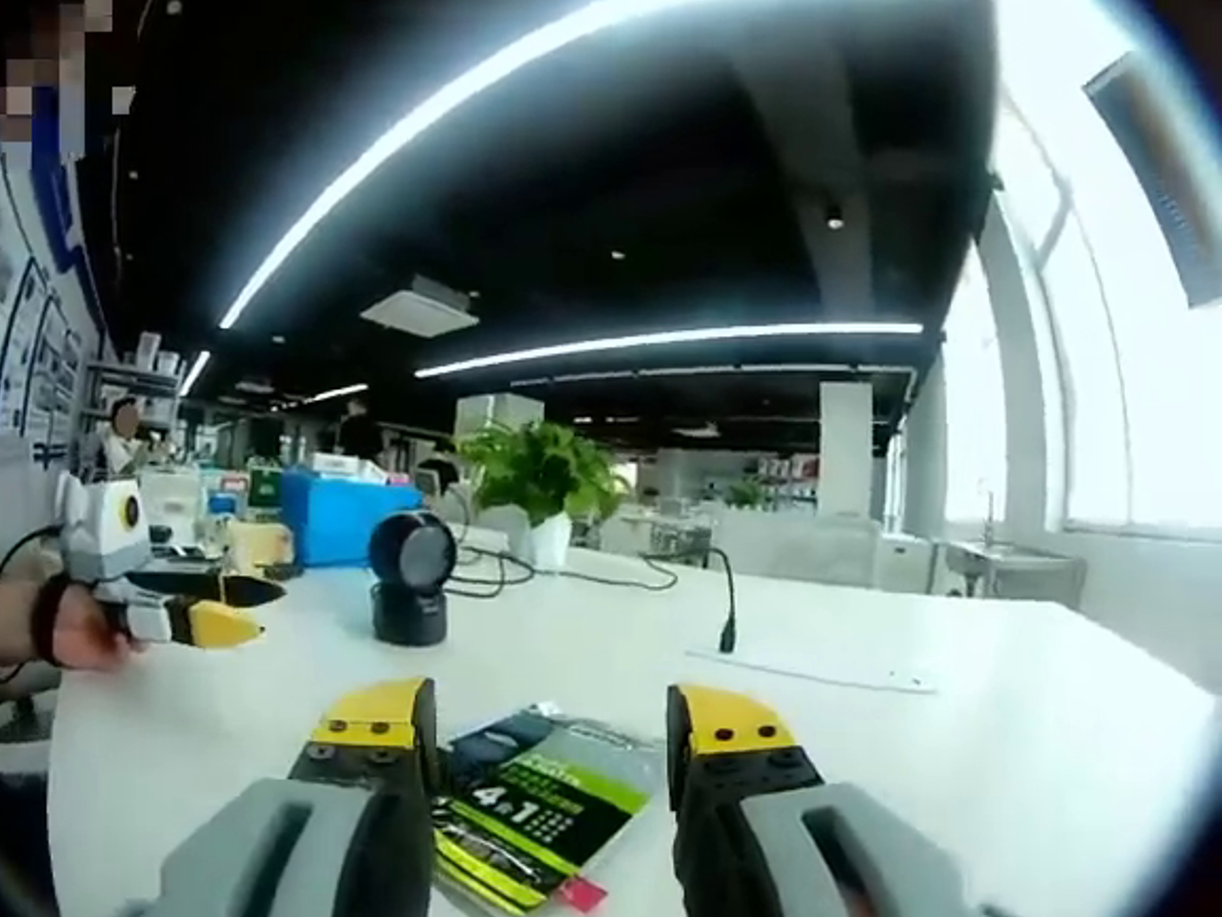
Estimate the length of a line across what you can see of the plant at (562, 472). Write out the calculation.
Physical span: about 26.7 cm
Edge pixels: (482, 479), (613, 468)
Apparent span = sqrt((613 - 482)^2 + (479 - 468)^2) = 131 px
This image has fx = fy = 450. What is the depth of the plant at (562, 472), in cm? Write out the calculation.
Depth = focal length * physical span / apparent span = 450 * 26.7 / 131 = 91.7 cm
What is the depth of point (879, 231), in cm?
212.4
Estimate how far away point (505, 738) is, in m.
0.237
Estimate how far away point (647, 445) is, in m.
5.628
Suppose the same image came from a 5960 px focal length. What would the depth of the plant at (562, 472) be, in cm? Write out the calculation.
Depth = focal length * physical span / apparent span = 5960 * 26.7 / 131 = 1214.7 cm
